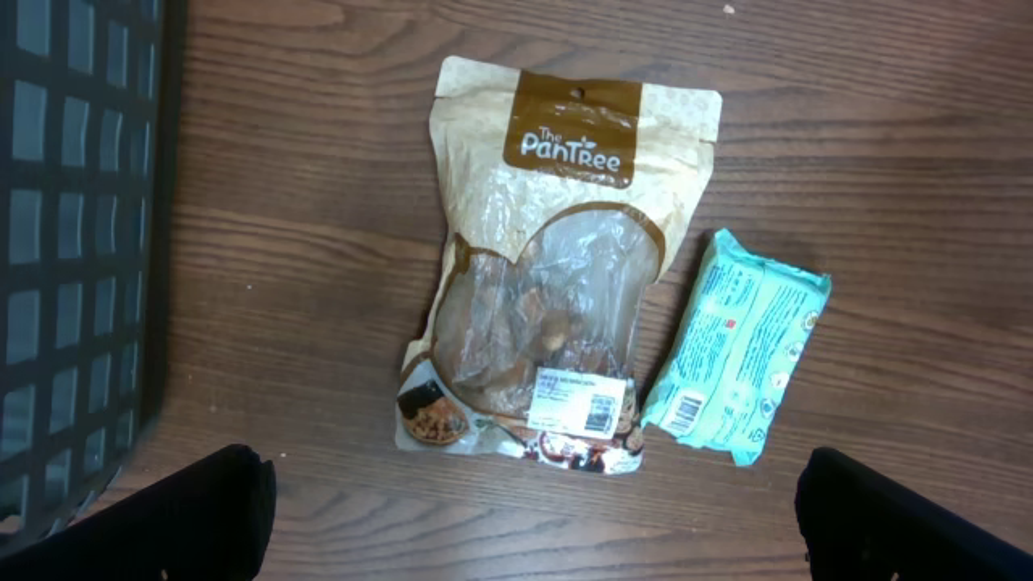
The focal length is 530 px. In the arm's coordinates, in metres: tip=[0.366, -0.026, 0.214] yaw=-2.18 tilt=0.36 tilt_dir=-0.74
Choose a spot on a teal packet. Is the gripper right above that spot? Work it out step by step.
Teal packet: at (759, 299)
Where the gripper would land: (503, 318)
Offset right in the image ≈ 0.143 m
Offset up in the image ≈ 0.011 m
Image right, in the arm's axes = (cos(yaw), sin(yaw)) = (cos(-2.18), sin(-2.18)) = (-0.572, -0.820)
Image up, in the arm's axes = (-sin(yaw), cos(yaw)) = (0.820, -0.572)
Move = offset right × image right + offset up × image up = 0.143 × (-0.572, -0.820) + 0.011 × (0.820, -0.572) = (-0.073, -0.124) m
New position = tip + move = (0.366, -0.026) + (-0.073, -0.124) = (0.293, -0.150) m
Distance to move = √((-0.073)² + (-0.124)²) = 0.144 m
Lined up (within 0.02 m)? 0.144 ≥ 0.02, so no
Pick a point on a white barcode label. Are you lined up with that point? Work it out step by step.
White barcode label: at (683, 413)
Where the gripper would land: (503, 318)
Offset right in the image ≈ 0.105 m
Offset up in the image ≈ -0.057 m
Image right, in the arm's axes = (cos(yaw), sin(yaw)) = (cos(-2.18), sin(-2.18)) = (-0.572, -0.820)
Image up, in the arm's axes = (-sin(yaw), cos(yaw)) = (0.820, -0.572)
Move = offset right × image right + offset up × image up = 0.105 × (-0.572, -0.820) + (-0.057) × (0.820, -0.572) = (-0.107, -0.053) m
New position = tip + move = (0.366, -0.026) + (-0.107, -0.053) = (0.259, -0.079) m
Distance to move = √((-0.107)² + (-0.053)²) = 0.119 m
Lined up (within 0.02 m)? 0.119 ≥ 0.02, so no
